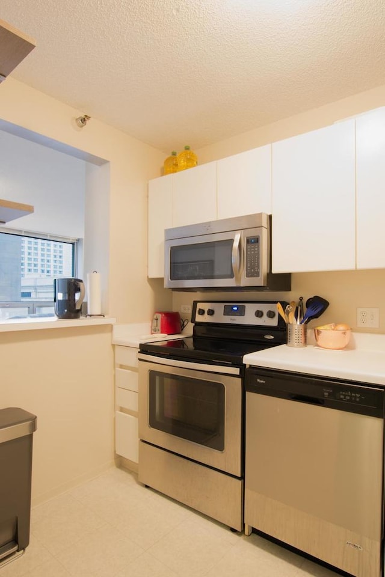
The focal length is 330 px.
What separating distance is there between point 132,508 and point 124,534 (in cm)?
21

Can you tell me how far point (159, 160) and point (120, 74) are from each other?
945 millimetres

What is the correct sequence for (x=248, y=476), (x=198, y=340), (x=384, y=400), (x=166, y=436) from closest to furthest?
1. (x=384, y=400)
2. (x=248, y=476)
3. (x=166, y=436)
4. (x=198, y=340)

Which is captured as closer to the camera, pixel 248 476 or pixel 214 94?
pixel 248 476

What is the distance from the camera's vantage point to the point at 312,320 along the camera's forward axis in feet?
6.75

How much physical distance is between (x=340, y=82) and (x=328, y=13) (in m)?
0.51

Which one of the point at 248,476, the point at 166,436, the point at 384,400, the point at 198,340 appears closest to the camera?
the point at 384,400

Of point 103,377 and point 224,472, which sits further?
point 103,377

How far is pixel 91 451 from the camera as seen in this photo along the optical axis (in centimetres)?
222

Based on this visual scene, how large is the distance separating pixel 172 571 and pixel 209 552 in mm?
198

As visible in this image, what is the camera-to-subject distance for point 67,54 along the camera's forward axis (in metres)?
1.67

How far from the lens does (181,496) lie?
1867 millimetres

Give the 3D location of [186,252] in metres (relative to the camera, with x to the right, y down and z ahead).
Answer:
(-0.04, -0.24, 2.25)

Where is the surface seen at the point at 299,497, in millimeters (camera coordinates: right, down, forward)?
(462, 899, 1432)

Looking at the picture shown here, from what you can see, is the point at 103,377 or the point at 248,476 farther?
the point at 103,377

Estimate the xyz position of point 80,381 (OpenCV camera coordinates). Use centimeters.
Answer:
(-73, 61, 217)

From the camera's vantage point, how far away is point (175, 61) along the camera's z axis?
1.70 m

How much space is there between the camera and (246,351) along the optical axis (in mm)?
1810

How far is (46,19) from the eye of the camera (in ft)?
4.78

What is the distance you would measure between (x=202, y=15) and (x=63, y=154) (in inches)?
102

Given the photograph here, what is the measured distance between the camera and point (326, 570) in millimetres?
1456

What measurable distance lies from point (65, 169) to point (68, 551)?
3.57 m

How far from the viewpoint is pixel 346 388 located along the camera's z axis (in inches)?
52.3
